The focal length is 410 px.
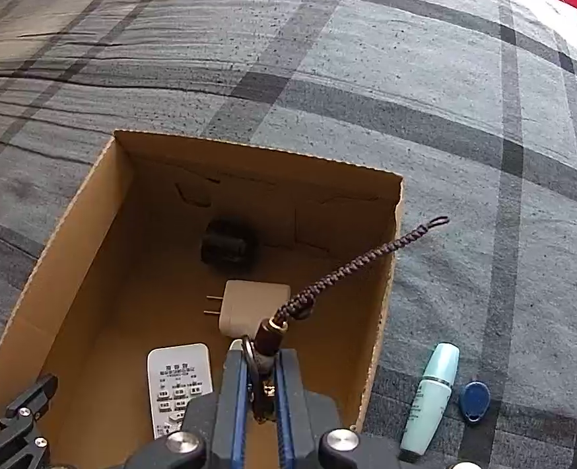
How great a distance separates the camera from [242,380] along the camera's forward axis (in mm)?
103

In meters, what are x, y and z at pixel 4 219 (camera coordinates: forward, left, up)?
(0.373, 0.313, 0.021)

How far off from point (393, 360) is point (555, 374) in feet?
0.502

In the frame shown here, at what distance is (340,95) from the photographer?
0.453 m

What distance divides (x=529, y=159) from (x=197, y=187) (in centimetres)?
36.7

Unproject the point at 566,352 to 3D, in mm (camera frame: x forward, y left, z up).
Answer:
(291, -251, -100)

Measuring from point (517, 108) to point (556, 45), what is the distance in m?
0.254

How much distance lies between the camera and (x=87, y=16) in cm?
59.5

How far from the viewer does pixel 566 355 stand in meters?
0.289

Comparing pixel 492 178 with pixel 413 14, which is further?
pixel 413 14

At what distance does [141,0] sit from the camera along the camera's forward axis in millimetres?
606

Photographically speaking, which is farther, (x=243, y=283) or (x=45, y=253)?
(x=243, y=283)

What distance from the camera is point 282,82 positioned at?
1.522 feet

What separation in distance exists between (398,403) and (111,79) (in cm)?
51.8

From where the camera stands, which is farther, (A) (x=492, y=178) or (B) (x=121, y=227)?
(A) (x=492, y=178)

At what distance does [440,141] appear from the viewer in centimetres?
41.7

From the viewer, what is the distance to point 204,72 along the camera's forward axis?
482 millimetres

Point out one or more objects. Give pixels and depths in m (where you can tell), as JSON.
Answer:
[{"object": "brown braided cord", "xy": [347, 269]}, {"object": "pale teal tube", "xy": [430, 401], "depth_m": 0.262}, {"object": "blue key fob", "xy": [474, 401], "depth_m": 0.276}]
